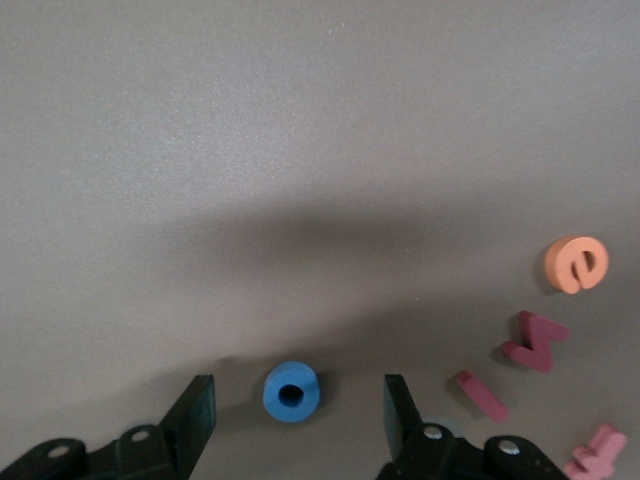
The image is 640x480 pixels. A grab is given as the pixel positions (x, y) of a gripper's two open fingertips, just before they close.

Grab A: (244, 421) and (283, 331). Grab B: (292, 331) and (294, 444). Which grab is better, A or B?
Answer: B

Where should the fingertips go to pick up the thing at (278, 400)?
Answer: [[239, 393], [343, 386]]

